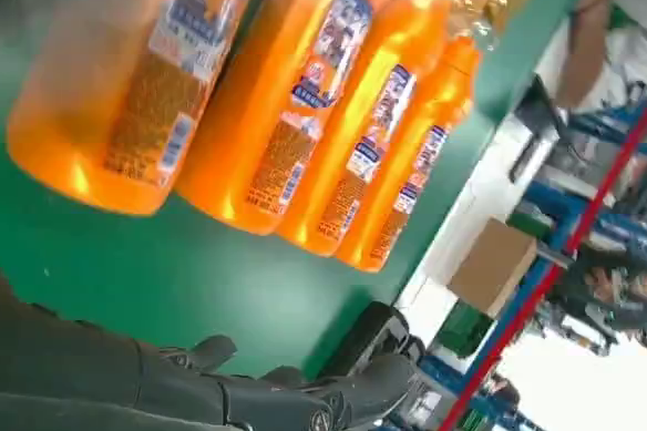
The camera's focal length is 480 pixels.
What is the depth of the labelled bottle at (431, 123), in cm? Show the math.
Physical span ≈ 27.0 cm
Edges: (359, 268), (473, 40)
Span in the image = √((473 − 359)² + (268 − 40)²) = 255 px
Distance = focal length × physical span ÷ span in the image = 480 × 27.0 ÷ 255 = 50.8 cm
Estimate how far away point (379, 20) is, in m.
0.396
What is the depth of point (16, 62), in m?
0.235
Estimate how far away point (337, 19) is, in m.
0.309
